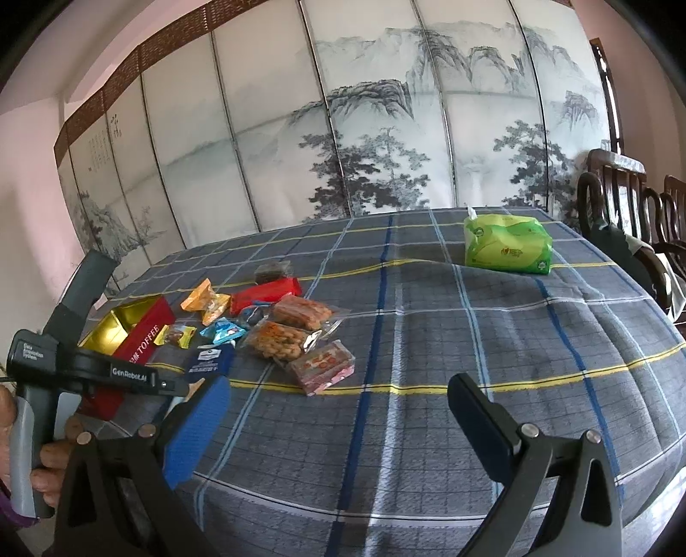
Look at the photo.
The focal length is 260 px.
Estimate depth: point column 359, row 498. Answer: 5.1 inches
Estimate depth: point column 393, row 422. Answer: 7.0 inches
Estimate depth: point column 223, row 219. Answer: 50.3 inches
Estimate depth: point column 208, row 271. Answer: 22.8 inches
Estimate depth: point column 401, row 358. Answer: 9.2 inches
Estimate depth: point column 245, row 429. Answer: 7.8 inches
